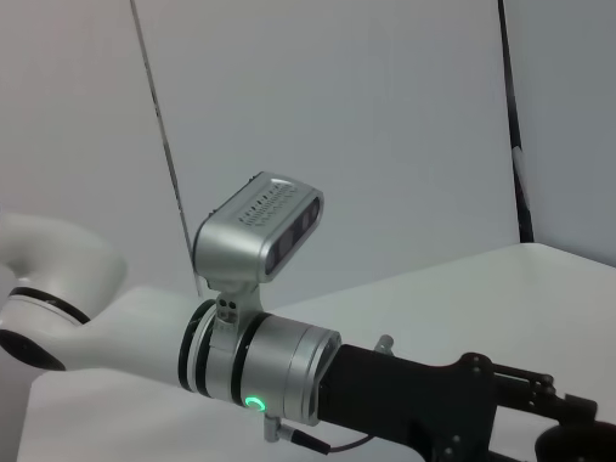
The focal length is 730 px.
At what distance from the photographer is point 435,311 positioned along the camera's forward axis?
0.746 metres

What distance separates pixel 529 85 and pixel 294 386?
0.574 meters

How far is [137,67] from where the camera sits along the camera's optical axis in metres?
0.751

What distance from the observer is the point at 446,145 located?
34.02 inches

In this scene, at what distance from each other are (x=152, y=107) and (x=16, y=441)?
376 mm

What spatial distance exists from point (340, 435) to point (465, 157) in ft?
1.455

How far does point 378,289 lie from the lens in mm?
842

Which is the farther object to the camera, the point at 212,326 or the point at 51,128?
the point at 51,128

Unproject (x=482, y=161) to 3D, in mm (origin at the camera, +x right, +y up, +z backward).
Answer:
(212, 85, -883)

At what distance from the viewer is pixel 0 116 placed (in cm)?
72.9

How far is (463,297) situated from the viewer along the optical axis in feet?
2.529

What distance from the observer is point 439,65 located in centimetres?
83.8

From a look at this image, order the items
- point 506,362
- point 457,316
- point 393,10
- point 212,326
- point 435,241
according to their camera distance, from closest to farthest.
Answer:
point 212,326, point 506,362, point 457,316, point 393,10, point 435,241

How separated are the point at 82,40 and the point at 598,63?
50.8 centimetres

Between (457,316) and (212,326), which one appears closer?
(212,326)

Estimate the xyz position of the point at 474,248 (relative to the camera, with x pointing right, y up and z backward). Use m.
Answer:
(0.207, -0.022, -0.908)

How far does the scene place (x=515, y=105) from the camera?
0.888 m

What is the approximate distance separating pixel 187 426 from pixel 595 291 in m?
0.415

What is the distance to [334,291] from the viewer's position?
864 millimetres

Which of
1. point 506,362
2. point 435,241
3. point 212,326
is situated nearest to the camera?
point 212,326

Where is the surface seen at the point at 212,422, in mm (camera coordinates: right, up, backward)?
(-77, -154, -597)

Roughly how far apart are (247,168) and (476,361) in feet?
1.497
